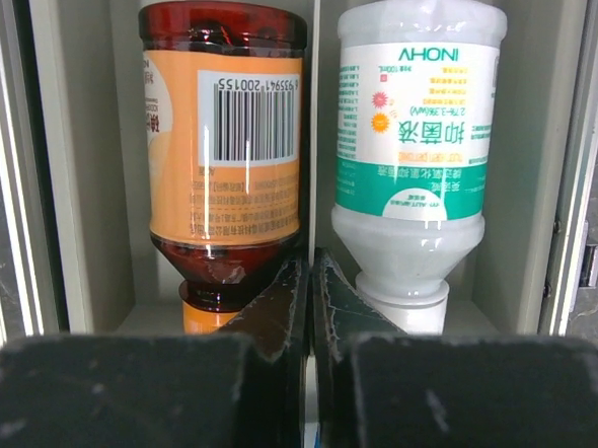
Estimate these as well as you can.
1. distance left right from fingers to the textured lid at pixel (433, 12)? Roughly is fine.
3 centimeters to the right
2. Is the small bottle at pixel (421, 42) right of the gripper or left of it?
right
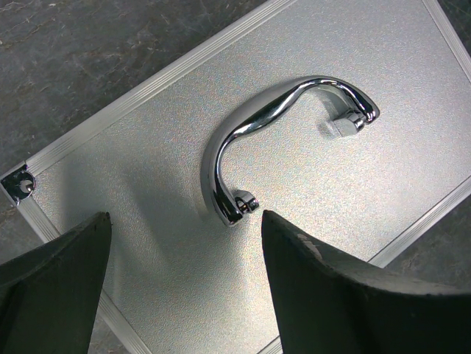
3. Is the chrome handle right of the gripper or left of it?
right
